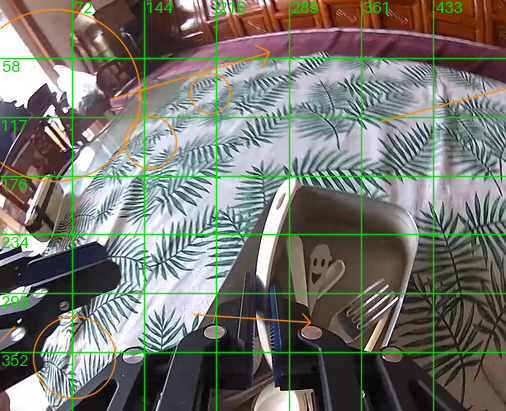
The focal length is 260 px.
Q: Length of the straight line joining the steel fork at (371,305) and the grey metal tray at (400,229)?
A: 62mm
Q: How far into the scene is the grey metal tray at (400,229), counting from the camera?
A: 173mm
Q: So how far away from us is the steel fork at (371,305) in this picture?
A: 173mm
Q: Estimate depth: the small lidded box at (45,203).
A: 455mm
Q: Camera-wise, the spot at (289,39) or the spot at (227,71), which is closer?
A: the spot at (227,71)
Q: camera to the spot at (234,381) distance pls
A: 66mm
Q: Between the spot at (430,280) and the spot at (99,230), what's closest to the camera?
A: the spot at (430,280)
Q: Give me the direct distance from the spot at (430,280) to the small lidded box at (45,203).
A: 690mm
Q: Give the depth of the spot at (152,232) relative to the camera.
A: 320mm
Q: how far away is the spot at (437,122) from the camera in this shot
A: 262mm
